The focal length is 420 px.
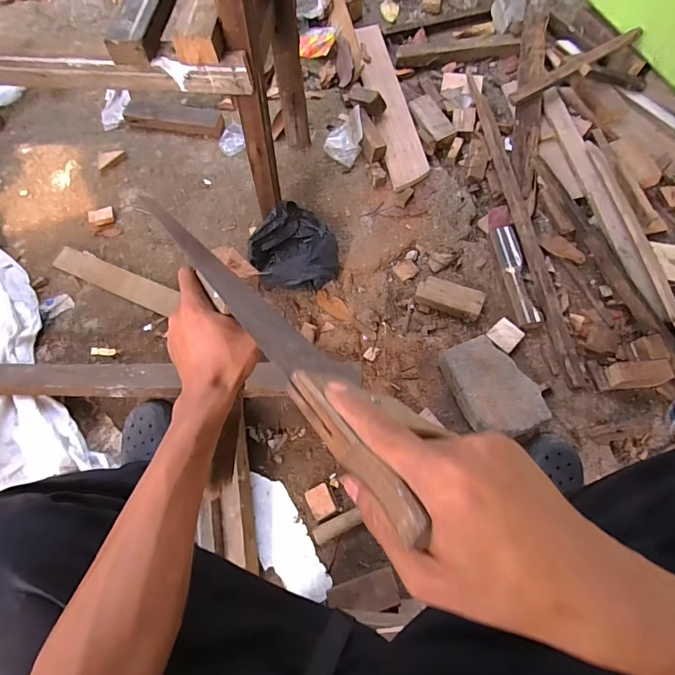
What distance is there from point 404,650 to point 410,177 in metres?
0.947

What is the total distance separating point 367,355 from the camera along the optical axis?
894 millimetres

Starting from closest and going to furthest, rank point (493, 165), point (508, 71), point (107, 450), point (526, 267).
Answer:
1. point (107, 450)
2. point (526, 267)
3. point (493, 165)
4. point (508, 71)

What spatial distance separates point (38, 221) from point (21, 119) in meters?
0.400

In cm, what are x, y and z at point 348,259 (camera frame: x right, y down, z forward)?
(2.7, -18.5, 98.0)

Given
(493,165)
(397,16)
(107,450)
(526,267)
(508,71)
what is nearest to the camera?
(107,450)

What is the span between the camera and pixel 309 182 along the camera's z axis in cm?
106.9

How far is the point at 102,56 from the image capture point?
2.162 ft

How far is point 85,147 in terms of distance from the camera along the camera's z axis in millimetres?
1143

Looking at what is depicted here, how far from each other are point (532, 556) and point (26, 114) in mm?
1606

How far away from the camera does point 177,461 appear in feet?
1.081

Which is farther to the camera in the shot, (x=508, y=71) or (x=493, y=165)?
(x=508, y=71)

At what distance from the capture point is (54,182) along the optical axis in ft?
3.585

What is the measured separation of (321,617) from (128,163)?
3.794 ft

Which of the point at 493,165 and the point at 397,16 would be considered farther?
the point at 397,16

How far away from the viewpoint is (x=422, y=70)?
1.185 meters

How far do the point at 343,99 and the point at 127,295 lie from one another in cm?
78.5

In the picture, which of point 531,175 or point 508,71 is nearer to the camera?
point 531,175

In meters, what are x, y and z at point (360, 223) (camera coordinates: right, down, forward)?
(0.057, -0.278, 1.013)

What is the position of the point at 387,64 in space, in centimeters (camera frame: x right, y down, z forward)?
(14.3, -78.3, 119.1)

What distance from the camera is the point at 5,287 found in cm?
92.9

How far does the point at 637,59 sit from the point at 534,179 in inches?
17.00

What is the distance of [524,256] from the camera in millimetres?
935
